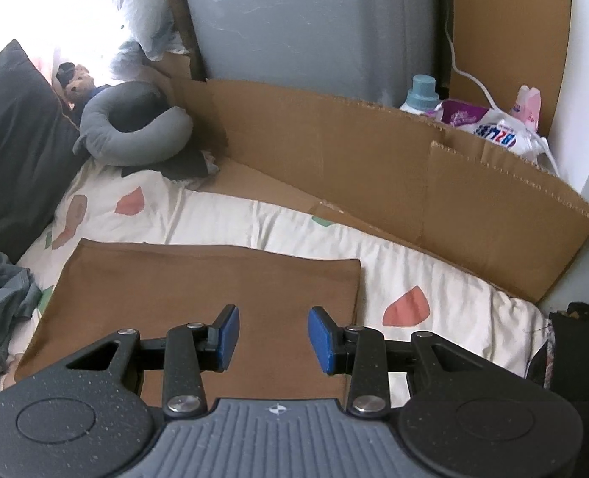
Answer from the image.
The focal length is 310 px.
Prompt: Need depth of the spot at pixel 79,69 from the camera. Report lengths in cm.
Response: 61.4

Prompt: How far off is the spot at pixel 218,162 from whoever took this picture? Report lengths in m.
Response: 0.758

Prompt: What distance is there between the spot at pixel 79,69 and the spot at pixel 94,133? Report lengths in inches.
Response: 9.7

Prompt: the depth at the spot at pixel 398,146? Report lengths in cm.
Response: 41.5

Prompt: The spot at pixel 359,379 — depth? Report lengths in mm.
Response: 65

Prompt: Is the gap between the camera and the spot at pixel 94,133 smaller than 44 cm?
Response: No

